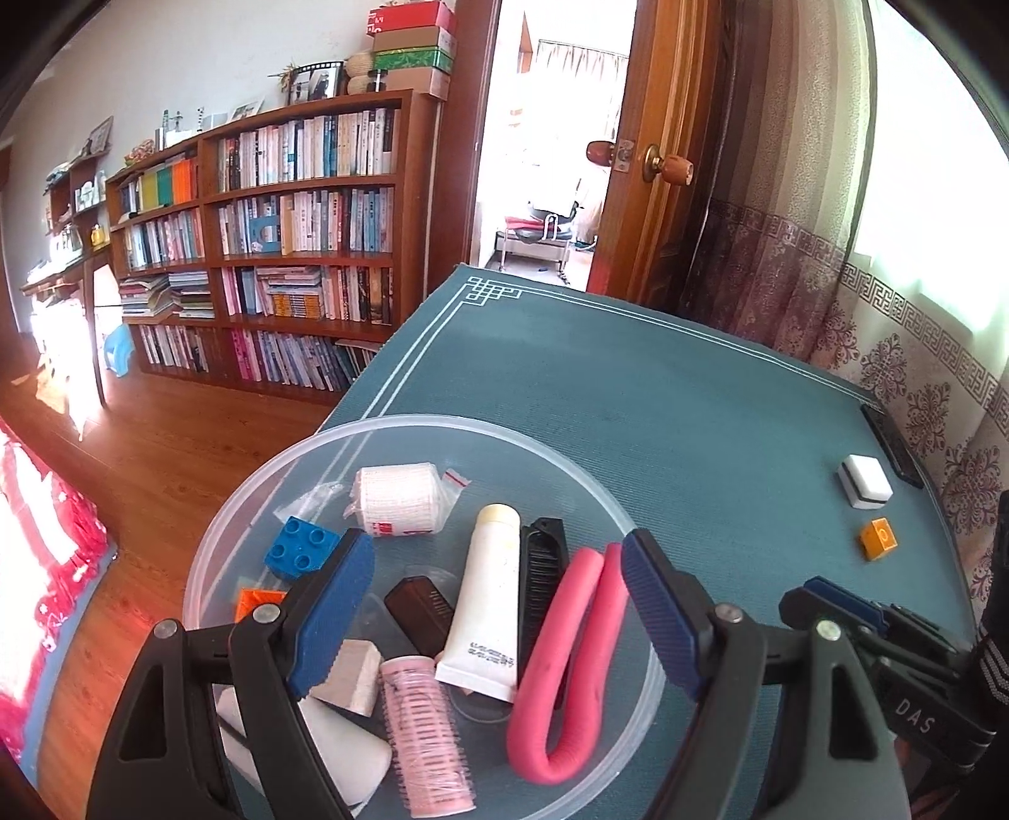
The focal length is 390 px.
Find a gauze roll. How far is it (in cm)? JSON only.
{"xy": [401, 499], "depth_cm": 18.2}
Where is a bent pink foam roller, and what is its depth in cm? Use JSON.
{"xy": [545, 674], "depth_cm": 13.0}
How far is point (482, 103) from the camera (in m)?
0.856
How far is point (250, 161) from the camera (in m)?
0.857
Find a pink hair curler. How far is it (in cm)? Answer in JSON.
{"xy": [429, 732], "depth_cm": 11.0}
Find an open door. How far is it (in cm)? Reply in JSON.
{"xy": [656, 158], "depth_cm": 46.6}
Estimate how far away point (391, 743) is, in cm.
10.9
